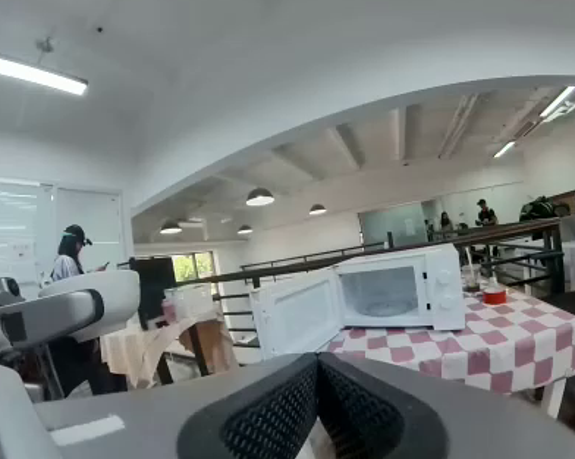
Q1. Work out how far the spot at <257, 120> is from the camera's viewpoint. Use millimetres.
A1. 2065

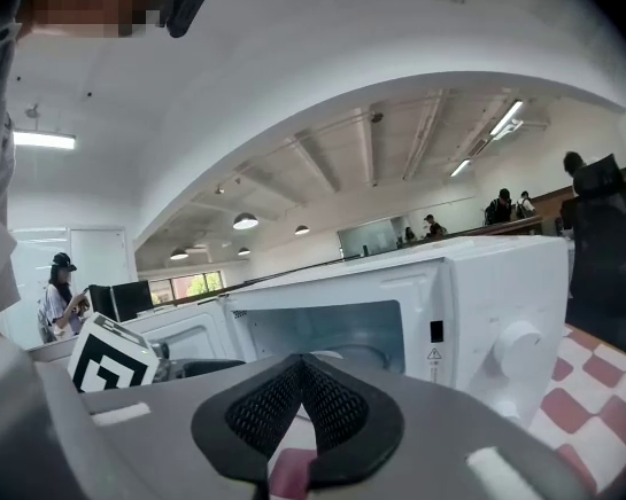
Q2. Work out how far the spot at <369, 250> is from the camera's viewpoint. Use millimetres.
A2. 5847

